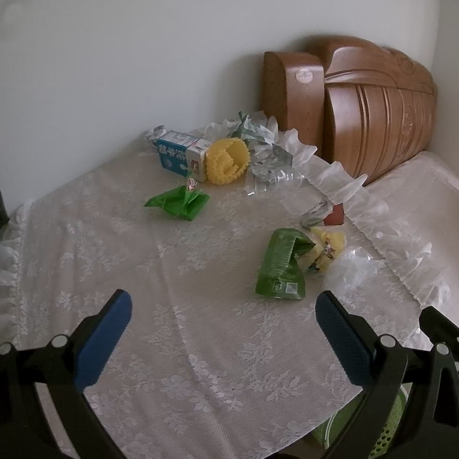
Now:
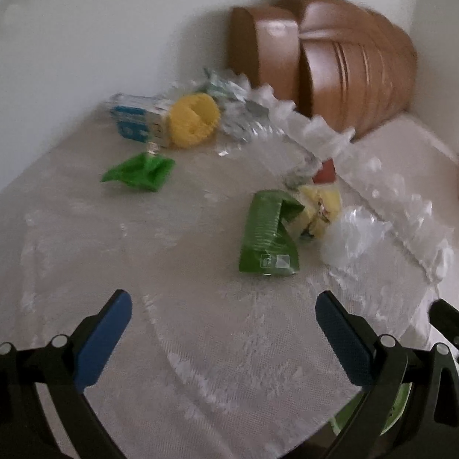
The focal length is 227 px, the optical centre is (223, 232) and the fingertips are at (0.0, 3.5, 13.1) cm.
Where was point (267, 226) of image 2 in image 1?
[281, 259]
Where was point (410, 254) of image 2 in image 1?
[406, 289]
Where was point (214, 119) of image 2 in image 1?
[245, 162]
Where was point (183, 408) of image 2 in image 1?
[194, 401]
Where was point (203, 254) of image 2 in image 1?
[226, 278]
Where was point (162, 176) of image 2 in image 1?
[197, 208]
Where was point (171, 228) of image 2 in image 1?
[201, 253]
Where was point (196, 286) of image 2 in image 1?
[218, 302]
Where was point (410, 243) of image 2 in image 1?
[407, 279]
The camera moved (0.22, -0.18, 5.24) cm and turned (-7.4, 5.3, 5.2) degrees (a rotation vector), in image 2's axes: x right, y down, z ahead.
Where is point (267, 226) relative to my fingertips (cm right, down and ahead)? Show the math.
In image 1: (281, 259)
Lens distortion: small
Corrected for the turn = (281, 259) rotated by (7.4, -5.3, -5.2) degrees = (260, 225)
Disparity in x = 260 - 267 = -7 px, too small to triangulate
Estimated depth: about 21.5 cm
Right of the camera = (x - centre x) * depth / focal length = (267 - 223) * 21.5 / 227 = 4.2 cm
Down from the camera = (y - centre y) * depth / focal length = (226 - 232) * 21.5 / 227 = -0.6 cm
Offset = (right, down, depth) - fingertips = (4.2, -0.6, 21.5) - (0.0, 3.5, 13.1) = (4.2, -4.1, 8.4) cm
Between the fingers? no
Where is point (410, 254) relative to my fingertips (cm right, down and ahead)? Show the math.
In image 1: (406, 289)
Lens distortion: too large to triangulate
Estimated depth: about 22.2 cm
Right of the camera: about 24.6 cm
Down from the camera: about 2.9 cm
Offset = (right, down, depth) - fingertips = (24.6, 2.9, 22.2) - (0.0, 3.5, 13.1) = (24.6, -0.6, 9.1) cm
Between the fingers? no
